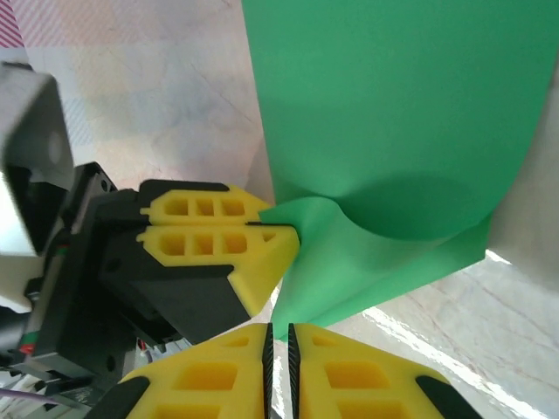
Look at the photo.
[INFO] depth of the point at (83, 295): 4.7 inches
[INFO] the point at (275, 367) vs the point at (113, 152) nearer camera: the point at (275, 367)
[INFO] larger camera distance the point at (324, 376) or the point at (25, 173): the point at (25, 173)
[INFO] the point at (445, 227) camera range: 4.1 inches
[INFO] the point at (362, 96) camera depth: 4.4 inches
